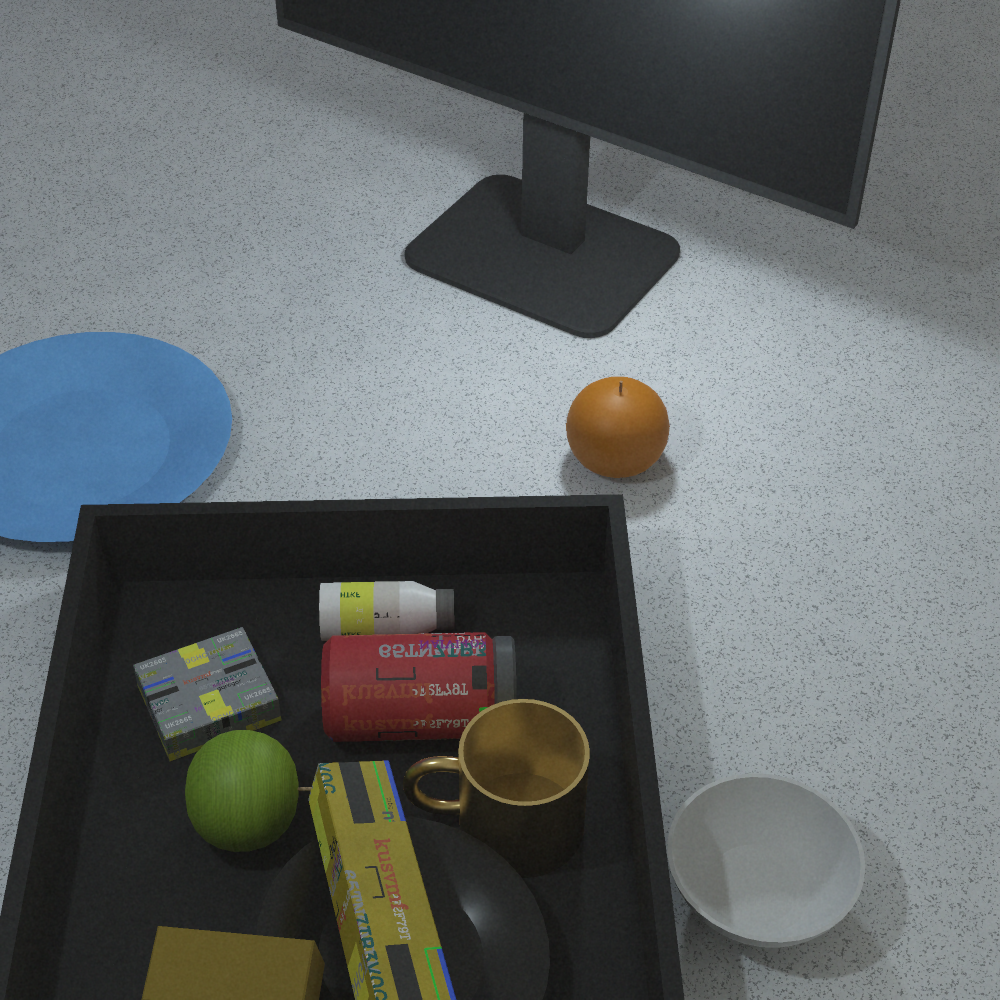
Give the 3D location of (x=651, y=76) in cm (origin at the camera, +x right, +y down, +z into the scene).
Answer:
(12.4, -34.6, 138.4)

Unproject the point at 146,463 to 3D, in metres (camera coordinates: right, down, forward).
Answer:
(-0.288, -0.030, 1.378)

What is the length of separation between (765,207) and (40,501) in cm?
74.6

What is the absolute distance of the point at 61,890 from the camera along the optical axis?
3.604 ft

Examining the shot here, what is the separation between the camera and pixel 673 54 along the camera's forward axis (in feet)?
4.458

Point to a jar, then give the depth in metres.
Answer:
[412, 684], 1.137 metres

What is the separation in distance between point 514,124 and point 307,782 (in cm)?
83.5

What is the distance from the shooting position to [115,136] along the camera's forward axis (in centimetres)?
172.1

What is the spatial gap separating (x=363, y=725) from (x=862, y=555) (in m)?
0.427

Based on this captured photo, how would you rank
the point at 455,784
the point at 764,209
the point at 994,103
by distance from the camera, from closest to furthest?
the point at 455,784 → the point at 764,209 → the point at 994,103

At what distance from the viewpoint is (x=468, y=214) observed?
1.614 m

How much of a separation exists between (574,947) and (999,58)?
1.192 m

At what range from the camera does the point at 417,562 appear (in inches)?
50.59

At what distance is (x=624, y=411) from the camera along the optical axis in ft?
4.345

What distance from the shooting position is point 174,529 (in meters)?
1.250

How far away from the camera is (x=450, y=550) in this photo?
50.26 inches

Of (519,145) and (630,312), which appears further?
(519,145)

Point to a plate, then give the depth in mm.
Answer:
(102, 428), 1408 mm

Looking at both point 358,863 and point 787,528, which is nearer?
point 358,863
